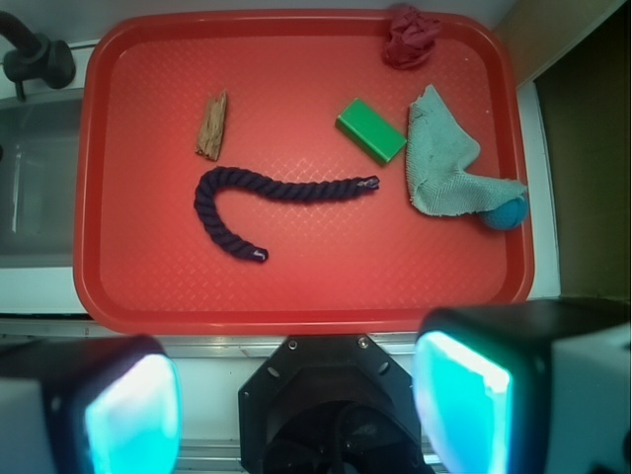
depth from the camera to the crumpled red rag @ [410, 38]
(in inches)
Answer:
The depth is 10.9 in.
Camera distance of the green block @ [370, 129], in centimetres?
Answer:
Close to 28.6 cm.
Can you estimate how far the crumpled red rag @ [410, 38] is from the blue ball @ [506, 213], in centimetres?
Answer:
~17.3 cm
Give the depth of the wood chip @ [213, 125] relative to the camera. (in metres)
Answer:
Looks like 0.282 m.
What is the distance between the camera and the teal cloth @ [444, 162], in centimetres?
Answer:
About 28.2 cm from the camera.
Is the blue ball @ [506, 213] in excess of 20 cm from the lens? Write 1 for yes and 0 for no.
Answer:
1
